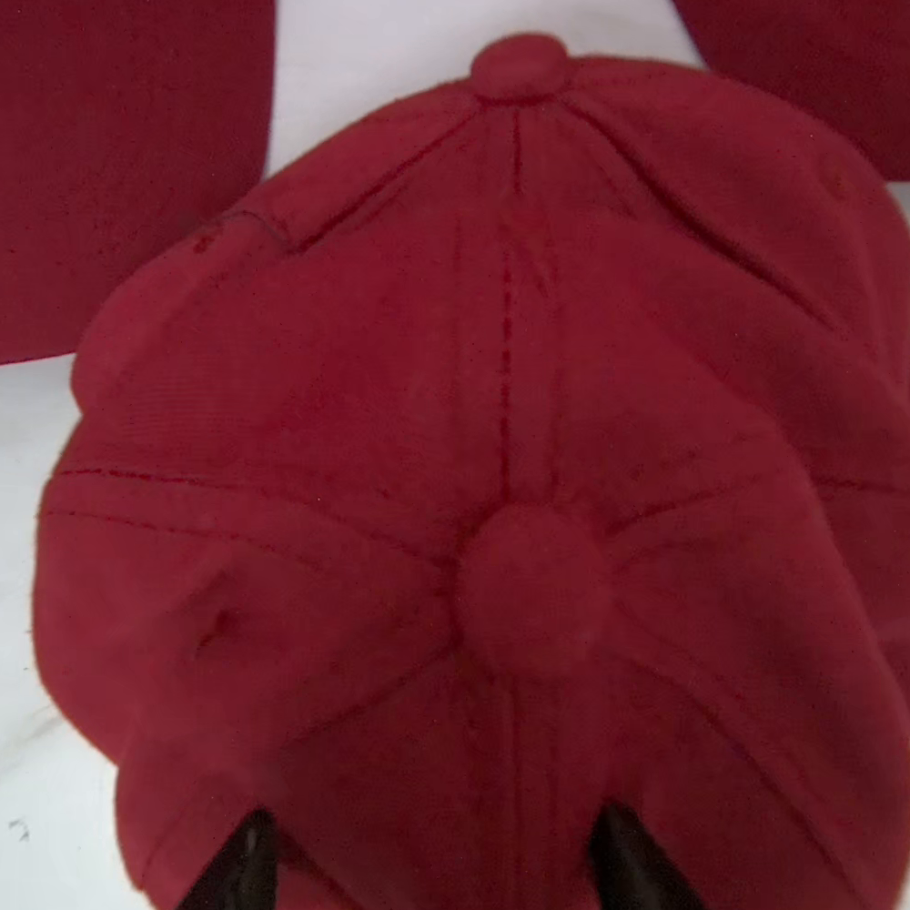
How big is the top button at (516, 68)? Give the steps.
Physical size ≈ 1.6 cm
Opposite edges: (471, 68), (571, 68)
Size in pixels = 571 - 471 = 100 px
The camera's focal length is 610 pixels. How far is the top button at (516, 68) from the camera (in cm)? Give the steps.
Distance = focal length · physical size / size in pixels = 610 · 1.6 / 100 = 9.8 cm
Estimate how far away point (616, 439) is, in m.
0.08
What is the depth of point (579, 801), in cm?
8.1
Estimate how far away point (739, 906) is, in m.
0.09
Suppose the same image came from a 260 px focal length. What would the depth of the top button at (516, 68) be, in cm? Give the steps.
Distance = focal length · physical size / size in pixels = 260 · 1.6 / 100 = 4.2 cm
